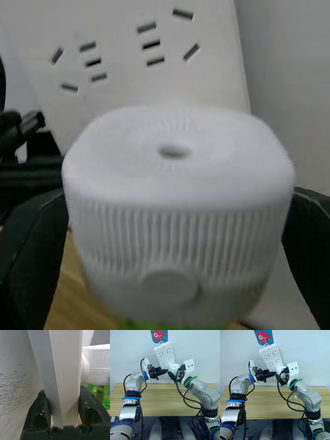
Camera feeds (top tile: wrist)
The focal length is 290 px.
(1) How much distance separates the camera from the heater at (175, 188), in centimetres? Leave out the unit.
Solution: 6.2
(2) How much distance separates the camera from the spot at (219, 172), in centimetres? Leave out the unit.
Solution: 6.8
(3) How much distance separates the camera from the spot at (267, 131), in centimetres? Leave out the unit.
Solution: 9.1
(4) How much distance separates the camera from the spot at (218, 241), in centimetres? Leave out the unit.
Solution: 6.3
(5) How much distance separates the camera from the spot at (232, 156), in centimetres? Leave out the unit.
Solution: 7.5
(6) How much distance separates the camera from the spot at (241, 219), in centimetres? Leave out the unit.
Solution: 6.2
